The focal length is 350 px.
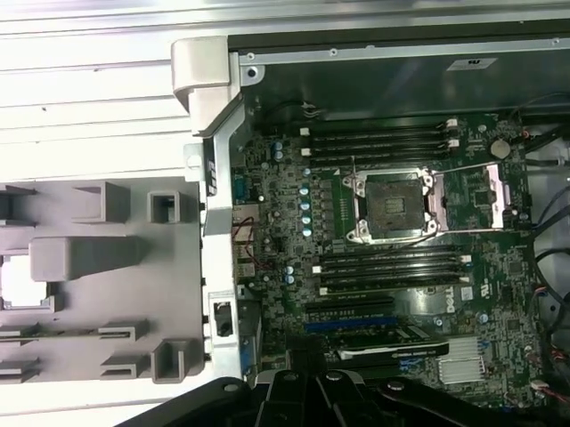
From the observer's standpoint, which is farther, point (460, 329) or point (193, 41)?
point (460, 329)

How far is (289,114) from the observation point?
33.5cm

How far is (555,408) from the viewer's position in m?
0.356

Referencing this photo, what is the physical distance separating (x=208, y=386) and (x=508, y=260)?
0.362 meters

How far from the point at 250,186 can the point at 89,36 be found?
0.246m

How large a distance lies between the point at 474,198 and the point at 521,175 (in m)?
0.057

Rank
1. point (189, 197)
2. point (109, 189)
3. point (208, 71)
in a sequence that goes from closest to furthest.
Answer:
point (208, 71) → point (109, 189) → point (189, 197)

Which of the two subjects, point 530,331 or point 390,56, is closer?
point 390,56

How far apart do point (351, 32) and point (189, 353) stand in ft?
1.016

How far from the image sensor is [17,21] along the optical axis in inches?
14.97

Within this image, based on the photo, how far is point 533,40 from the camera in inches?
8.48

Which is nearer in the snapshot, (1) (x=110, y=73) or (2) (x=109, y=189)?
(2) (x=109, y=189)

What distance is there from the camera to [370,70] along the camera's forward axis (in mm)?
236

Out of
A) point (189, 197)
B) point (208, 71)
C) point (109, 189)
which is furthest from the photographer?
point (189, 197)

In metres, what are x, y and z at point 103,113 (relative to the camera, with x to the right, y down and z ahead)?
(-0.194, -0.114, 0.378)

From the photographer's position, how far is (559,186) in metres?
0.379

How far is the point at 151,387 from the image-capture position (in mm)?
363

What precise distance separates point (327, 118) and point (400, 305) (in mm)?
205

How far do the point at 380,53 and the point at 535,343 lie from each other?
33.7 cm

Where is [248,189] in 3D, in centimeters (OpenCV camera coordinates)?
(-3.5, -2.9, 35.8)

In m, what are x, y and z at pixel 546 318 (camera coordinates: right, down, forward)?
(0.279, 0.107, 0.370)

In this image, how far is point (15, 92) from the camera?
1.236 ft

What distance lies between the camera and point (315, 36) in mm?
211
